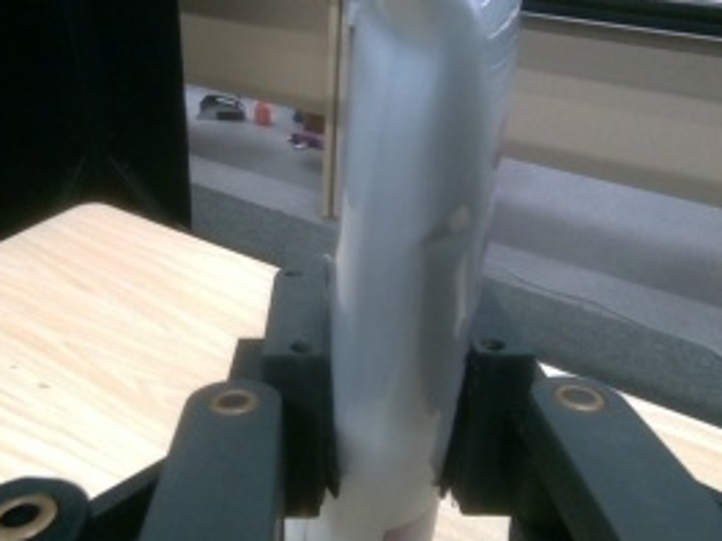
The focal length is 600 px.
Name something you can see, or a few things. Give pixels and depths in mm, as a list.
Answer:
- tube [422,211]: 62 mm

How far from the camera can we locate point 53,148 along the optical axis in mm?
1319

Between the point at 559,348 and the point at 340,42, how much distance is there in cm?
90.6

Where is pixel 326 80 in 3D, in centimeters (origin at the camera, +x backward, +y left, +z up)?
(-155.1, 9.2, 49.9)

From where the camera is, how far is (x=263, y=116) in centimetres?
247.6

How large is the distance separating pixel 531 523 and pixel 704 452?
369 mm

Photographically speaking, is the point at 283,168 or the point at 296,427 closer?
the point at 296,427

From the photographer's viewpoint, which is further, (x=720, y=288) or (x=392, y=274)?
(x=720, y=288)

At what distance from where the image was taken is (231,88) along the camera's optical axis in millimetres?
1697

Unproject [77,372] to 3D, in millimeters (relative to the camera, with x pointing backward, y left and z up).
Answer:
(-397, 195, -71)

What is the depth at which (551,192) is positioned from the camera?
82.26 inches

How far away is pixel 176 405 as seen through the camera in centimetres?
37.9

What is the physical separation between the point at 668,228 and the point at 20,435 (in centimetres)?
197.8

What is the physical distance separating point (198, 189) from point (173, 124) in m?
0.631

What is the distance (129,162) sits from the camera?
4.688 ft

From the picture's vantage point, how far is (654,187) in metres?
1.390

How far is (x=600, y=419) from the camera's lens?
70 millimetres

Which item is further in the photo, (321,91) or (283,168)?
(283,168)
